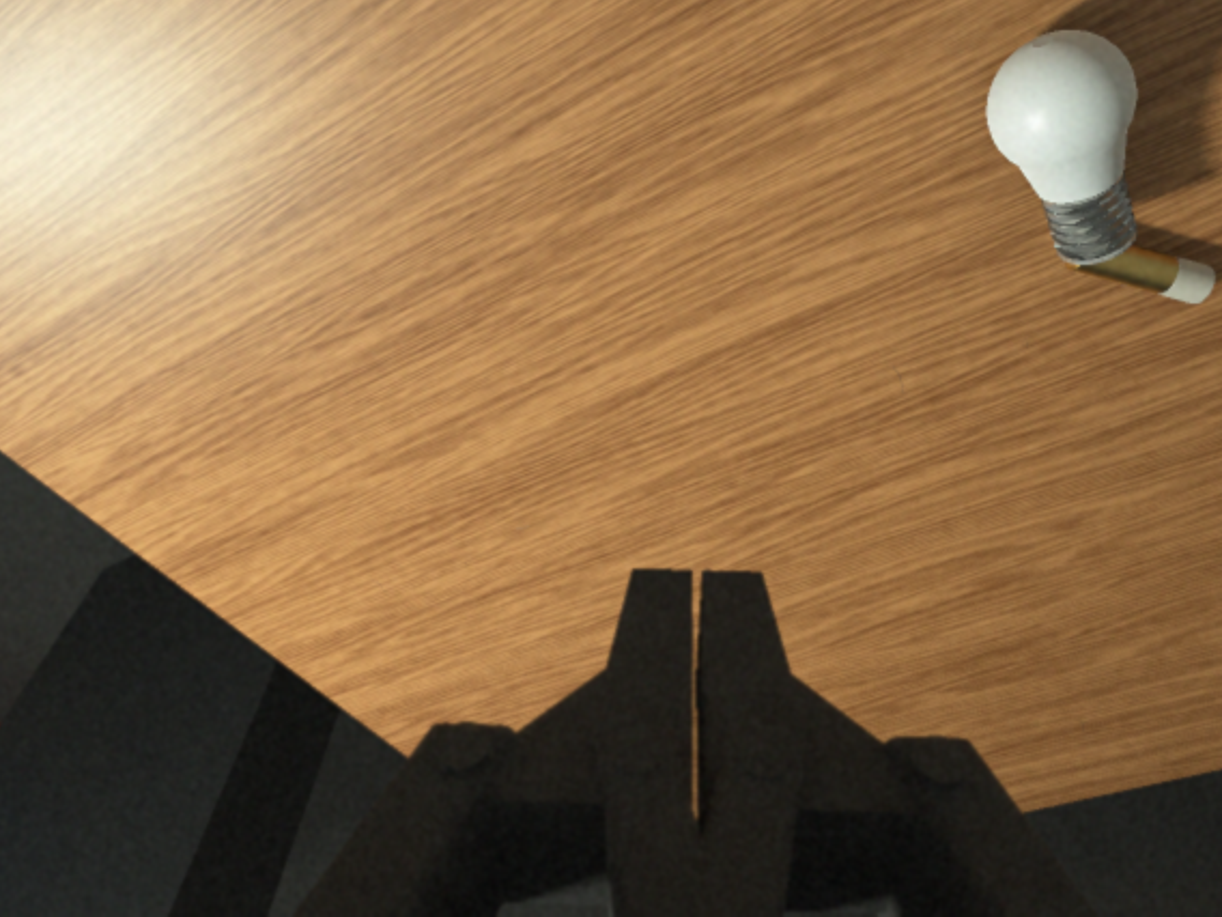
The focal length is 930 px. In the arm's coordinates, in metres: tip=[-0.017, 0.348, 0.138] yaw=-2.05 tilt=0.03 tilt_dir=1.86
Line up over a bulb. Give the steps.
Bulb: at (1070, 138)
Where the gripper would land: (704, 10)
Error right in the picture ≈ 0.107 m
Error up in the picture ≈ -0.021 m
Picture right, in the arm's axes = (cos(yaw), sin(yaw)) = (cos(-2.05), sin(-2.05)) = (-0.461, -0.887)
Picture up, in the arm's axes = (-sin(yaw), cos(yaw)) = (0.887, -0.461)
Move = error right * picture right + error up * picture up = 0.107 * (-0.461, -0.887) + (-0.021) * (0.887, -0.461) = (-0.068, -0.085) m
Goal = tip + move = (-0.017, 0.348) + (-0.068, -0.085) = (-0.085, 0.263) m
Length of the move = sqrt((-0.068)^2 + (-0.085)^2) = 0.109 m
Lined up already (within 0.02 m)? 0.109 >= 0.02, so no
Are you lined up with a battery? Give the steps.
Battery: at (1154, 274)
Where the gripper would land: (704, 10)
Error right in the picture ≈ 0.161 m
Error up in the picture ≈ -0.081 m
Picture right, in the arm's axes = (cos(yaw), sin(yaw)) = (cos(-2.05), sin(-2.05)) = (-0.461, -0.887)
Picture up, in the arm's axes = (-sin(yaw), cos(yaw)) = (0.887, -0.461)
Move = error right * picture right + error up * picture up = 0.161 * (-0.461, -0.887) + (-0.081) * (0.887, -0.461) = (-0.146, -0.105) m
Goal = tip + move = (-0.017, 0.348) + (-0.146, -0.105) = (-0.163, 0.243) m
Length of the move = sqrt((-0.146)^2 + (-0.105)^2) = 0.180 m
Lined up (within 0.02 m)? 0.180 >= 0.02, so no
